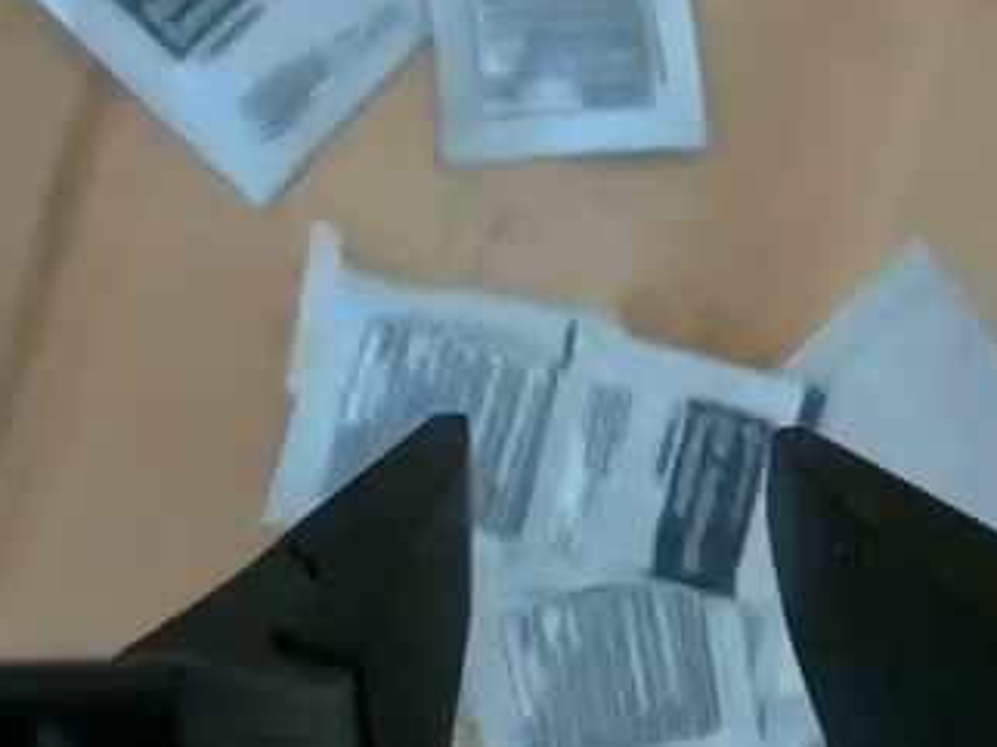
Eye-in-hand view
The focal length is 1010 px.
> left/right + up/down from the gripper axis to the packets @ (558, 10)
Reply in plain English.
About 0.3 inches left and 1.6 inches up.
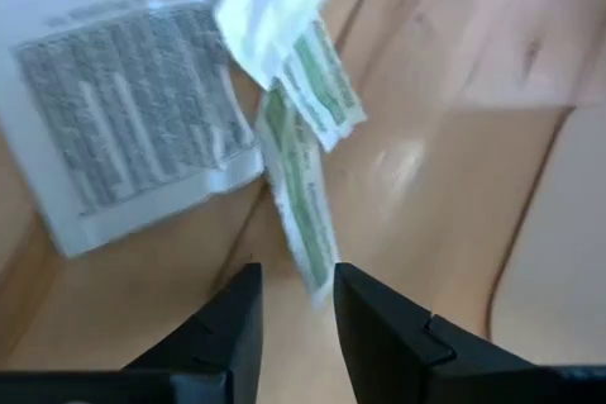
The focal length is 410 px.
> left/right + up/down from the gripper axis to the pale green strip @ (297, 224)
Reply in plain English.
About 0.1 inches left and 0.5 inches up.
